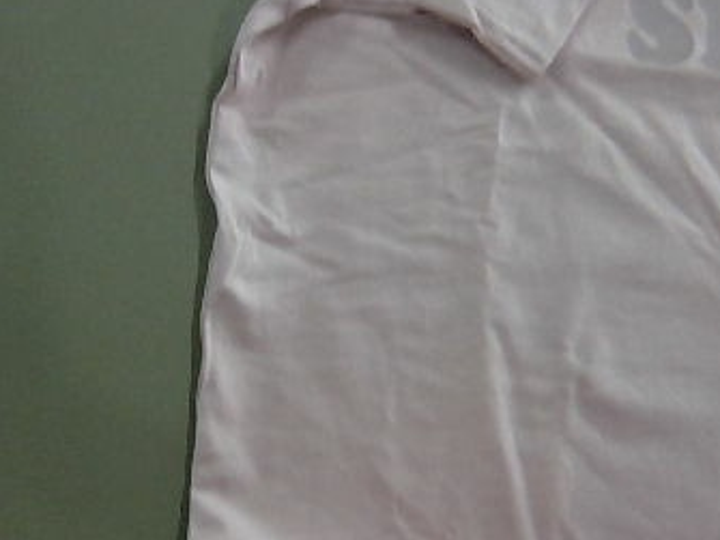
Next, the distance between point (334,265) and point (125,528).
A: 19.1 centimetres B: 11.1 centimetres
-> B
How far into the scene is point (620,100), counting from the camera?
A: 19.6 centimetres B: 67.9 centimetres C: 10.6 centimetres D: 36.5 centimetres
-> D
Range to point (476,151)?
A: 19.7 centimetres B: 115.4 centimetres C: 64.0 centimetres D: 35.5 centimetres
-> D
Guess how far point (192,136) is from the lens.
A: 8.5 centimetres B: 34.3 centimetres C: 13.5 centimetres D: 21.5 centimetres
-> B
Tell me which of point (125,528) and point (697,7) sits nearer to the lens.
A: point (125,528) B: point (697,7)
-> A
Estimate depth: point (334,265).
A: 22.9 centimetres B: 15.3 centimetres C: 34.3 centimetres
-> C
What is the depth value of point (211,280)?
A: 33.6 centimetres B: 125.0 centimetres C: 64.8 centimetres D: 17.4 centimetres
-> A
